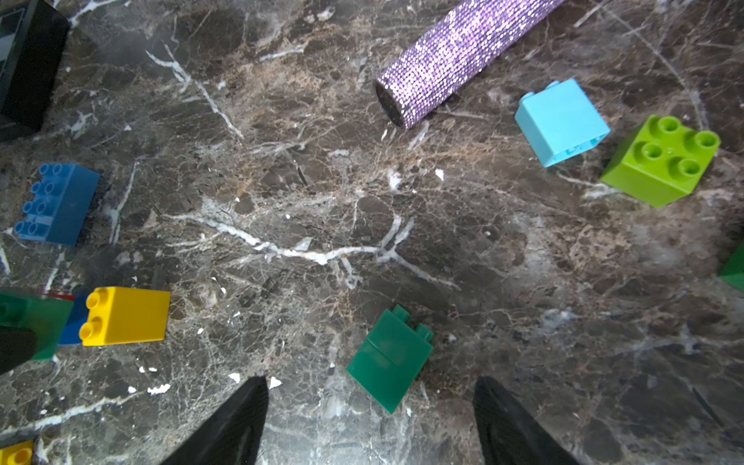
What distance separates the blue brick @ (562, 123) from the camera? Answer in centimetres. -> 15.2 centimetres
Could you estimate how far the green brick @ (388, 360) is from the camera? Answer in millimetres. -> 140 millimetres
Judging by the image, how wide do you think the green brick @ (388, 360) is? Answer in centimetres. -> 3.1 centimetres
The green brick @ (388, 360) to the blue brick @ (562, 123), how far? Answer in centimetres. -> 16.1 centimetres
